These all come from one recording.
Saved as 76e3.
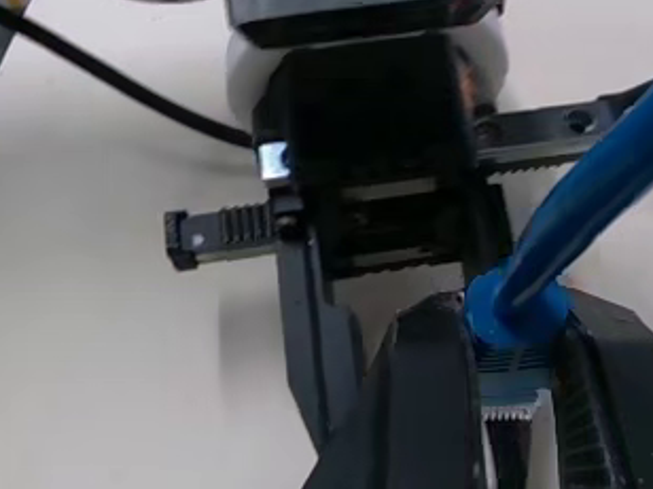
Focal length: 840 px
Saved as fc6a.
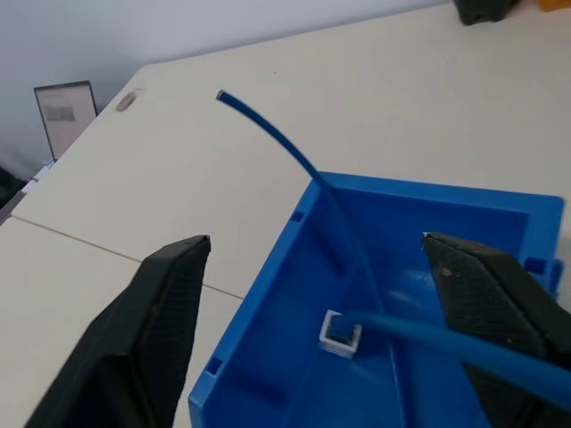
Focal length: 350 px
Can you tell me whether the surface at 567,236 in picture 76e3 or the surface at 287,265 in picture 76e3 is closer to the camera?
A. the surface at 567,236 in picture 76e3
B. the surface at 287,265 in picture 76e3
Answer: A. the surface at 567,236 in picture 76e3
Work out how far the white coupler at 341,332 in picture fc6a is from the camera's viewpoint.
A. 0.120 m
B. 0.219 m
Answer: B. 0.219 m
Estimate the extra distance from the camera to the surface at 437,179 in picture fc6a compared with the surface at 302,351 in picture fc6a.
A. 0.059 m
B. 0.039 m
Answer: A. 0.059 m
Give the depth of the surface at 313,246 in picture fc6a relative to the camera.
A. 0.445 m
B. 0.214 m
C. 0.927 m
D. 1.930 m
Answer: B. 0.214 m
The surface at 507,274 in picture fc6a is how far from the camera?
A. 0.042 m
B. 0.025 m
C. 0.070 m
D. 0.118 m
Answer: C. 0.070 m
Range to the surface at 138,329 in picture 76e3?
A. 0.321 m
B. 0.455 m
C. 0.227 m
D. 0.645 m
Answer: C. 0.227 m
